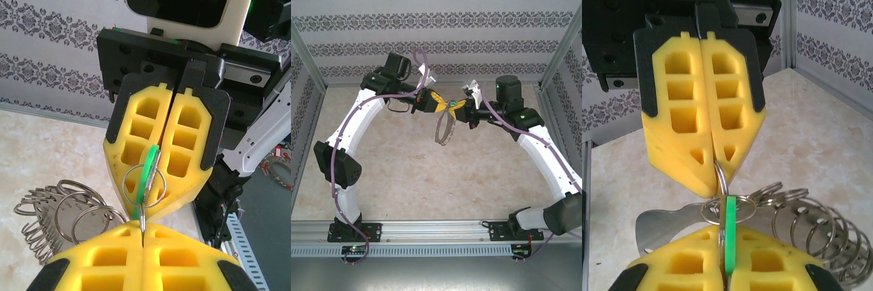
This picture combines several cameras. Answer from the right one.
how far r the fingers from the green-tagged keys near 729,227
I need it in inches. 2.0 inches.
